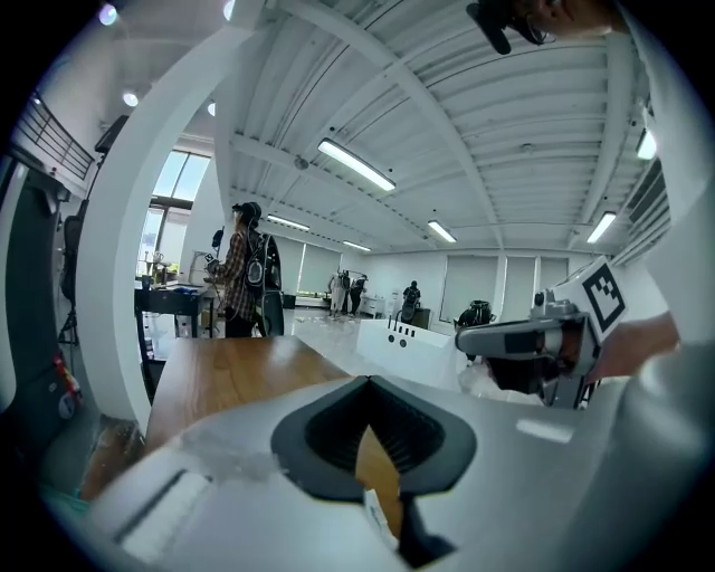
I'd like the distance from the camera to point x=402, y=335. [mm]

2079 mm from the camera.

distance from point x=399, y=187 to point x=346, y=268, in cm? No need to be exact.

About 299 cm.

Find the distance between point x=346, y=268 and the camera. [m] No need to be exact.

Looks like 5.12 m.

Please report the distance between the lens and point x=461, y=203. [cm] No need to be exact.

It's 256 cm away.

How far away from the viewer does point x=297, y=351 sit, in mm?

About 715 mm.

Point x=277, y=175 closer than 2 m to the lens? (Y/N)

N

